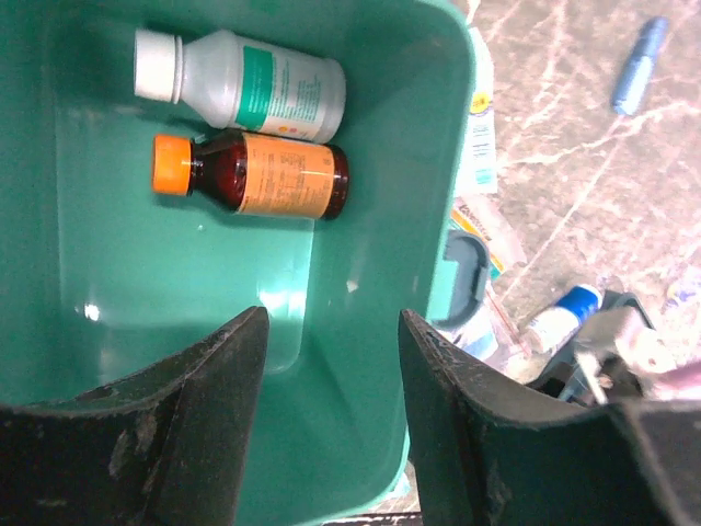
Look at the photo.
(1) What's the remaining forward stroke to the orange cap?
Solution: Approx. 9 centimeters.
(2) What's the remaining forward stroke to the white bottle at column 242, row 82?
Solution: Approx. 11 centimeters.
(3) What's the remaining forward stroke to the blue tube at column 639, row 68?
Solution: Approx. 30 centimeters.
(4) What's the remaining forward stroke to the brown bottle at column 252, row 172?
Solution: Approx. 9 centimeters.
(5) sideways offset the brown bottle at column 252, row 172 vs gripper
Solution: Left 5 centimeters.
(6) Do you need to move left to be aligned with the orange cap?
Solution: Yes.
